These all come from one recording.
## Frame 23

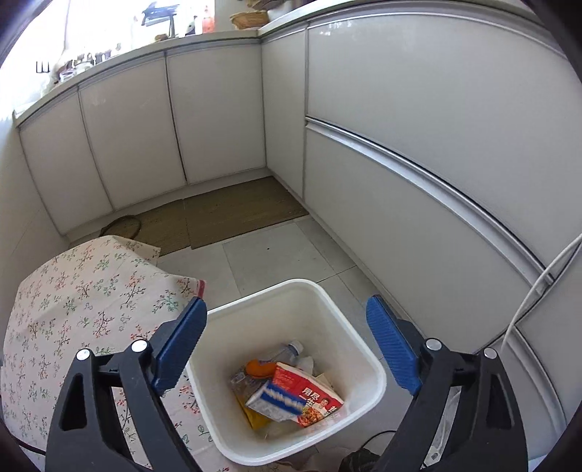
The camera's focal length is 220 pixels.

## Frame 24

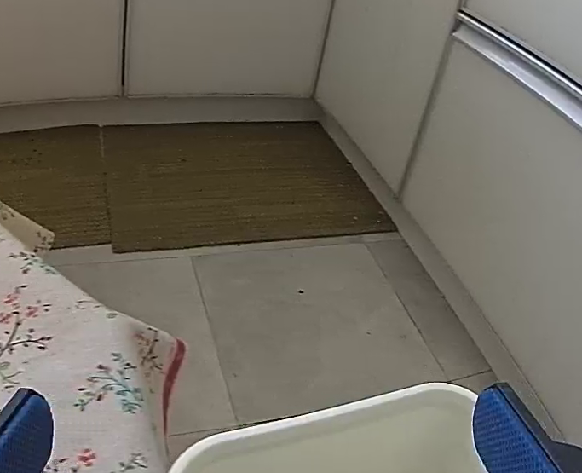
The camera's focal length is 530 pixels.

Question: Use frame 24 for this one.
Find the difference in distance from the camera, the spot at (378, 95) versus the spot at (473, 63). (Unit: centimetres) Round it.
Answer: 24 centimeters, approximately.

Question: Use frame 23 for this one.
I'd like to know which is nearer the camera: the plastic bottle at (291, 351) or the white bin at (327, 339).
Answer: That would be the white bin.

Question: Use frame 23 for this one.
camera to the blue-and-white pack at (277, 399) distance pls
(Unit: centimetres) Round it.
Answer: About 32 centimeters from the camera.

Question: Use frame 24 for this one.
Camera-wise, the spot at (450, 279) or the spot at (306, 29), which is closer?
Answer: The spot at (450, 279).

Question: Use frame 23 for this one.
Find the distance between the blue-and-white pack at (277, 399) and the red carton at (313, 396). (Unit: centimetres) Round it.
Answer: About 7 centimeters, straight-line.

